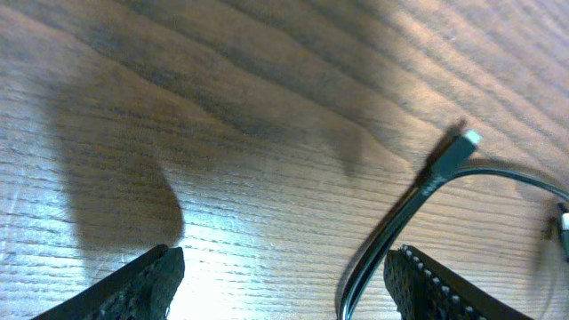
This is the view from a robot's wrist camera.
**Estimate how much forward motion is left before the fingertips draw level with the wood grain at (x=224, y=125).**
Approximately 2.4 cm.

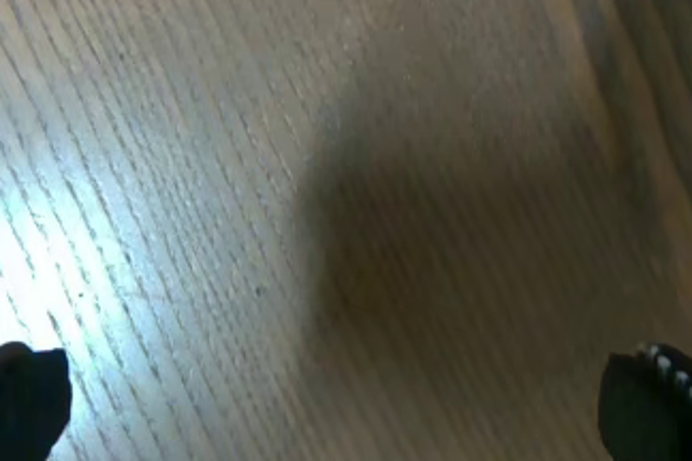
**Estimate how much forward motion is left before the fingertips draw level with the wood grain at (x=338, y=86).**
Approximately 9.5 cm.

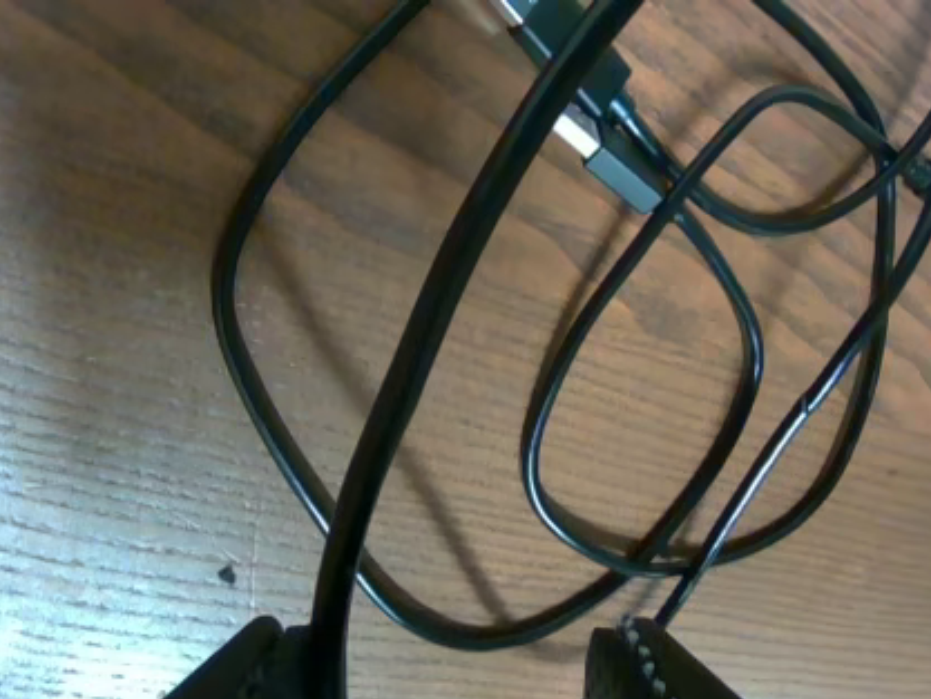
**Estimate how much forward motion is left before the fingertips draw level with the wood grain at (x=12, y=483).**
Approximately 4.6 cm.

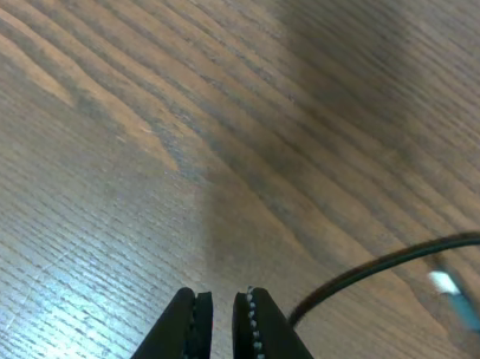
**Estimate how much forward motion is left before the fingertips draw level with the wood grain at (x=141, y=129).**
Approximately 10.9 cm.

